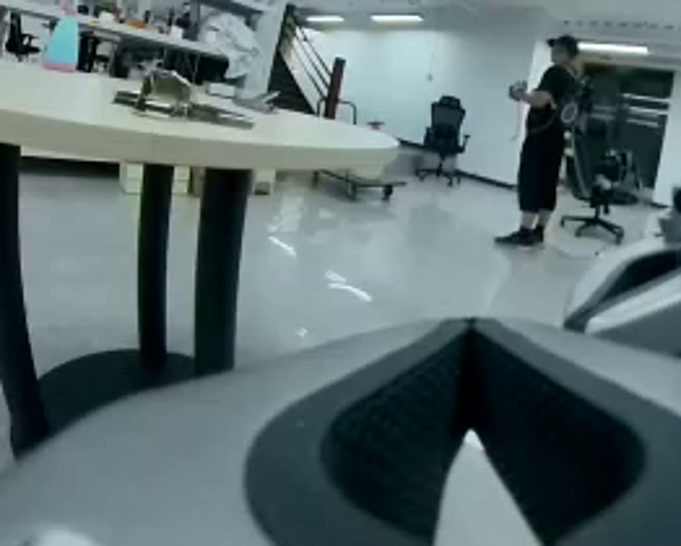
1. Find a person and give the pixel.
(544, 141)
